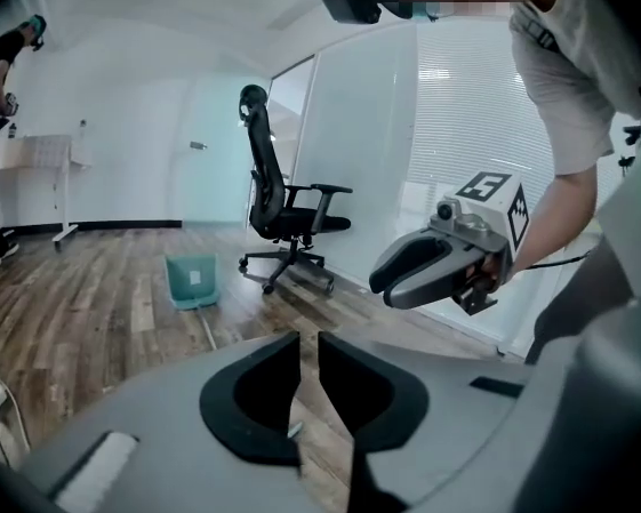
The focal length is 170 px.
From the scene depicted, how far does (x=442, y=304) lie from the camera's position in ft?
3.17

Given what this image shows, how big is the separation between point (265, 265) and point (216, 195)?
140.6cm

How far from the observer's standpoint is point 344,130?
1243 millimetres

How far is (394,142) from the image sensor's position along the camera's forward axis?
1025mm

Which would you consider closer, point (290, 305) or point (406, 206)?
point (290, 305)

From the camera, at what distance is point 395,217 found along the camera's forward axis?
111.2cm

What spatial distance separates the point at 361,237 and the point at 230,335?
106.6 cm

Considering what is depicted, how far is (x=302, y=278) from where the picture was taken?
1.23 metres

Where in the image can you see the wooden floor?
[79,325]

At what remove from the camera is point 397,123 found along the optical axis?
98.5 cm

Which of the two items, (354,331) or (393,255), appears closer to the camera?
(393,255)

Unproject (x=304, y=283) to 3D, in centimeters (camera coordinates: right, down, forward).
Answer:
(-10.7, 18.6, 114.8)

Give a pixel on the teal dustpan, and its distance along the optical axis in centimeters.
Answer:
[193,281], 68.2 centimeters

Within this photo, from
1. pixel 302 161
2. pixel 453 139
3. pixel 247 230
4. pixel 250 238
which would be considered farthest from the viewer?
pixel 247 230

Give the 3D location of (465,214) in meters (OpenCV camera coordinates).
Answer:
(0.164, -0.045, 0.160)

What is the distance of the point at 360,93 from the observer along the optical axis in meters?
1.09

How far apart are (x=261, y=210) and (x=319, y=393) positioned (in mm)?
881

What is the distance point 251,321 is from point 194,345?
256 millimetres

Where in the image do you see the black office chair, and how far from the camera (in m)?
(285,215), 0.901 m

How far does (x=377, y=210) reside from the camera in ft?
3.89
